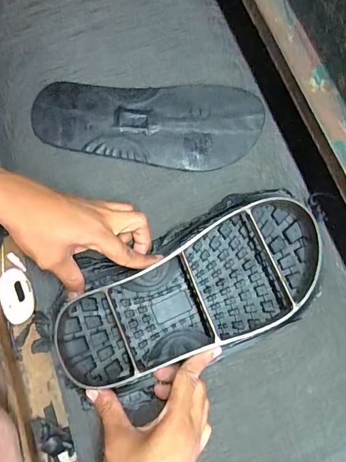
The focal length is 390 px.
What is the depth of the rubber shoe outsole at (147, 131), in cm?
46.1
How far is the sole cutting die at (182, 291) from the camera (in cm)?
39.2
